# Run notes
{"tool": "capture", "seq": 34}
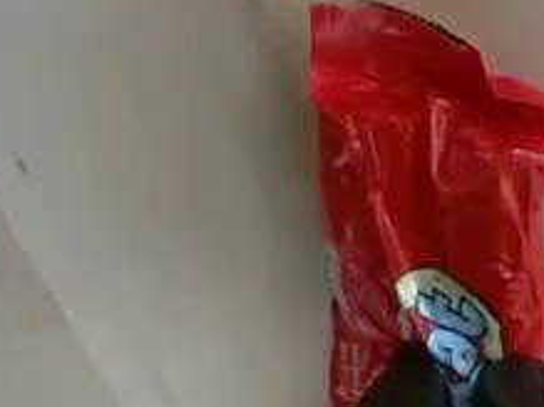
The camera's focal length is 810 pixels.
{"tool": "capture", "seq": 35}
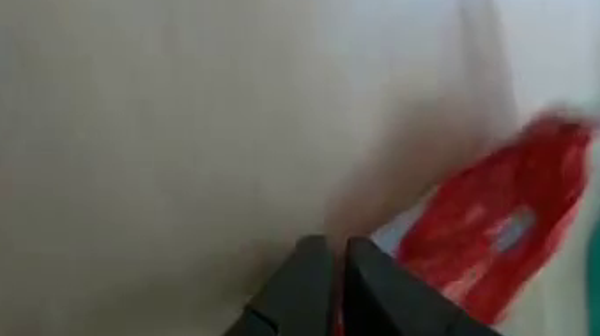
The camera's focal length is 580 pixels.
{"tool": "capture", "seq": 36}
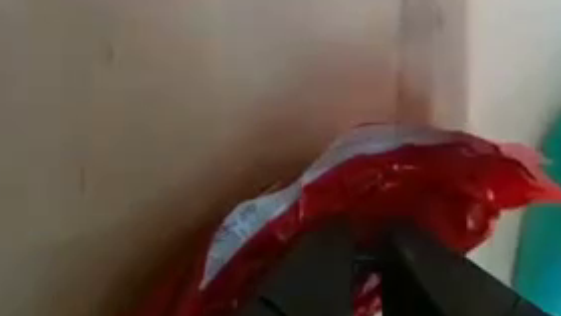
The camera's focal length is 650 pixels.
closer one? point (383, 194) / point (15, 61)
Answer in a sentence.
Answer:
Point (15, 61) is closer to the camera.
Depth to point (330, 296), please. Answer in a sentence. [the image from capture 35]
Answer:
It's about 8.4 centimeters away.
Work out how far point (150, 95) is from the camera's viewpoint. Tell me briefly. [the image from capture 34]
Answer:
Depth: 10.9 centimeters.
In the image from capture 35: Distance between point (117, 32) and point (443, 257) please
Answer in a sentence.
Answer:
It comes to 7.3 centimeters.
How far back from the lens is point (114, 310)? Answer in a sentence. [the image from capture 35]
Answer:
The camera is 9.5 centimeters from point (114, 310).
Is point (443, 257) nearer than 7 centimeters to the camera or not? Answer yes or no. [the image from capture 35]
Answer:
No
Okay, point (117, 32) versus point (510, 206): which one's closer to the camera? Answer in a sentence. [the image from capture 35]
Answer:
Point (117, 32) is nearer.
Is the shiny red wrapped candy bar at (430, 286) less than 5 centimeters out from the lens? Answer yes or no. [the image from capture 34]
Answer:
No
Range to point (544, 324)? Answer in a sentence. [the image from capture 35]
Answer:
That's 17.5 centimeters.
